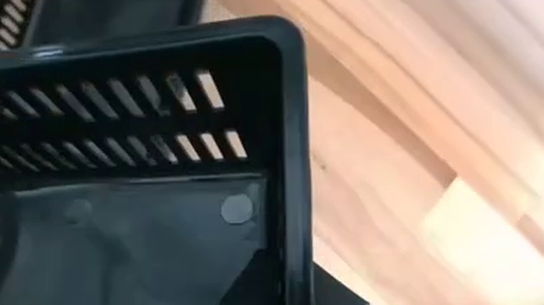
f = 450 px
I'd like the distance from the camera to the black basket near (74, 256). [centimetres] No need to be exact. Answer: approximately 18 centimetres
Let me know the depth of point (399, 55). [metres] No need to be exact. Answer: approximately 0.32 metres
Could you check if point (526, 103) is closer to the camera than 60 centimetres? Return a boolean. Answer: true
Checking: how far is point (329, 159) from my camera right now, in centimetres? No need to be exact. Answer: approximately 30 centimetres
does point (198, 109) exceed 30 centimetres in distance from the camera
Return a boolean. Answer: false
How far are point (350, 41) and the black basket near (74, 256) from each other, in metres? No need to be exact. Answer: approximately 0.22 metres
